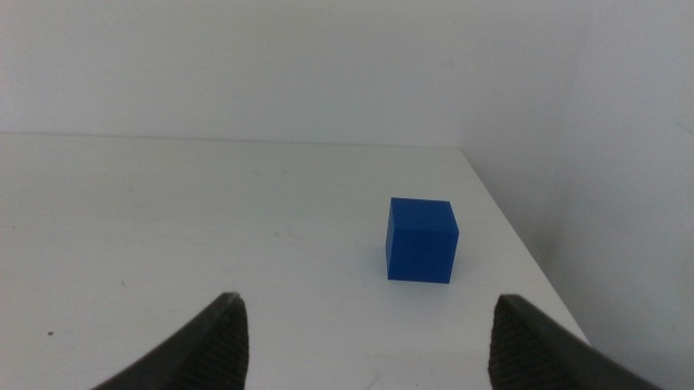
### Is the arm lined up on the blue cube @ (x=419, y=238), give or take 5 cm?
nope

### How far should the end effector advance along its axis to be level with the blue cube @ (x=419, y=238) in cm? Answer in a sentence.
In the gripper's forward direction, the gap from the tips to the blue cube @ (x=419, y=238) measures 23.7 cm.

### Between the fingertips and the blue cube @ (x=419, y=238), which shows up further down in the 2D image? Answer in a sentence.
The fingertips are further down in the 2D image.

